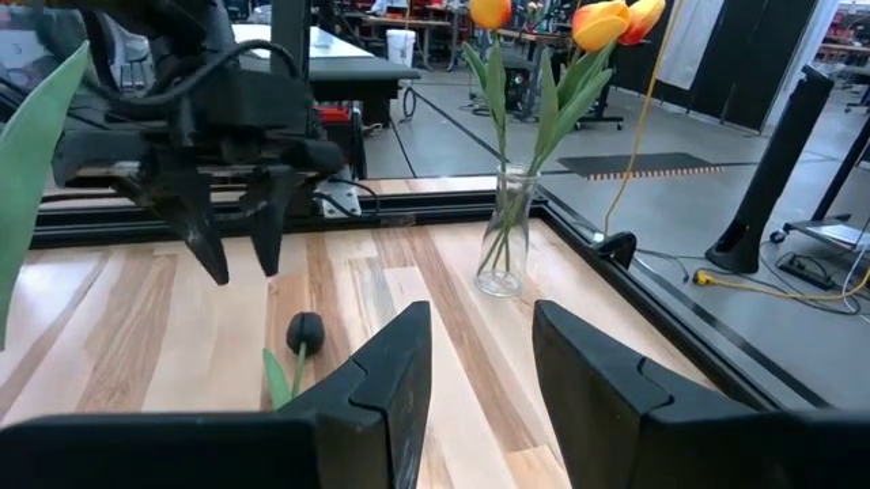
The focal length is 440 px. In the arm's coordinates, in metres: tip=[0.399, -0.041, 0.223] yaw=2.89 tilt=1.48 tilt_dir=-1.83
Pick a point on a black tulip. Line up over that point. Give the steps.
Black tulip: at (306, 330)
Where the gripper would land: below the image
Error right in the image ≈ -0.121 m
Error up in the image ≈ 0.232 m
Image right, in the arm's axes = (cos(yaw), sin(yaw)) = (cos(2.89), sin(2.89)) = (-0.969, 0.249)
Image up, in the arm's axes = (-sin(yaw), cos(yaw)) = (-0.249, -0.969)
Move = error right × image right + error up × image up = -0.121 × (-0.969, 0.249) + 0.232 × (-0.249, -0.969) = (0.059, -0.255) m
Target = tip + move = (0.399, -0.041) + (0.059, -0.255) = (0.458, -0.296) m
Distance to move = √(0.059² + (-0.255)²) = 0.262 m
Lined up before moving (within 0.02 m)? 0.262 ≥ 0.02, so no
